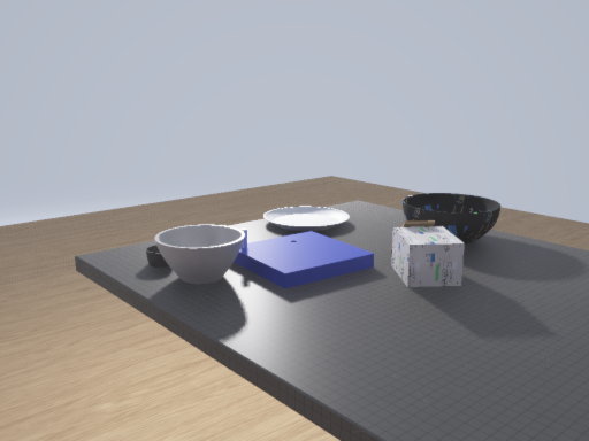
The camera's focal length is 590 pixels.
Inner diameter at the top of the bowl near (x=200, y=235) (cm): 13.2
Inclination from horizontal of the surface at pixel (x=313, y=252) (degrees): 0
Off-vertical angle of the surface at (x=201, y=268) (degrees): 30
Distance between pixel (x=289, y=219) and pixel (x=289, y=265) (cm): 38.5
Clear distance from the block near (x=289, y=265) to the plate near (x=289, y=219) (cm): 6.3
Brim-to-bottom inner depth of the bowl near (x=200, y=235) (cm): 6.2
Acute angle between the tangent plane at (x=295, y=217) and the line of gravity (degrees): 88
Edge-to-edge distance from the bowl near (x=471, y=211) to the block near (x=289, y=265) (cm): 16.3
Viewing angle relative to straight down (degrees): 76
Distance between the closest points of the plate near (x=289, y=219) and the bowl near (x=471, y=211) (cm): 12.5
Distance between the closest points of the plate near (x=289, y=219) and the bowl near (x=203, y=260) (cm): 23.6
